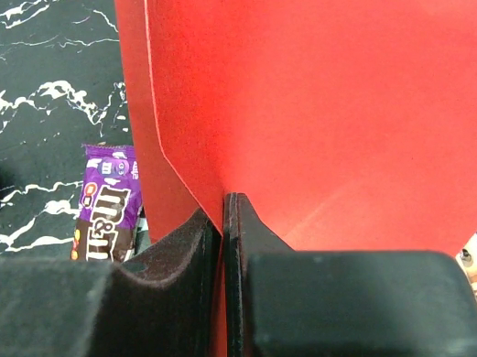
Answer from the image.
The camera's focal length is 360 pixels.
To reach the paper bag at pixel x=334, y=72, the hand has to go right.
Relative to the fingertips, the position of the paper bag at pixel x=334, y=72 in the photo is higher.
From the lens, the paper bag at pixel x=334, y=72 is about 8.0 inches away.
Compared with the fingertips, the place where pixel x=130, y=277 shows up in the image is lower.
